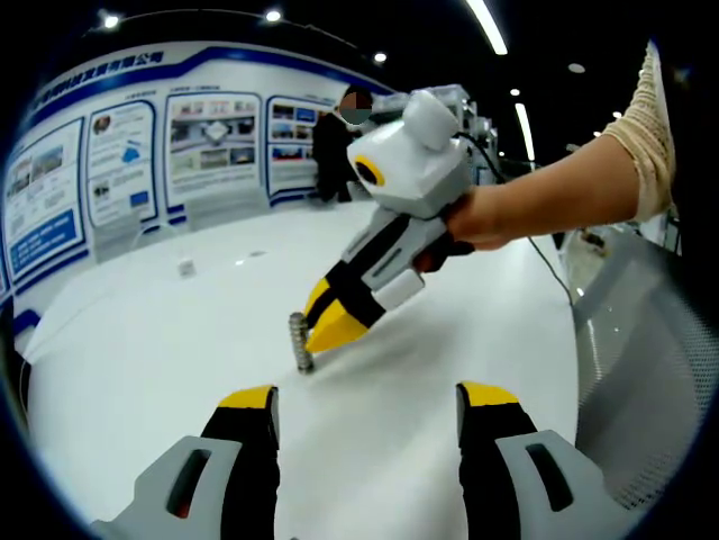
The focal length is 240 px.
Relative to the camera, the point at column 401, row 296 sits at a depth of 15.6 centimetres.
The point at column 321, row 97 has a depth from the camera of 216.7 centimetres.
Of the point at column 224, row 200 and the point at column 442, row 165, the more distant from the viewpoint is the point at column 224, row 200.
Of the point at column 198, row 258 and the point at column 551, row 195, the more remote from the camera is the point at column 198, row 258.
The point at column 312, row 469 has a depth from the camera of 11.3 centimetres.
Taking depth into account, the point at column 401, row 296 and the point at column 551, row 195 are 14.4 centimetres apart.
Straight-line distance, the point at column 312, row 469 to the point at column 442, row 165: 21.1 centimetres.
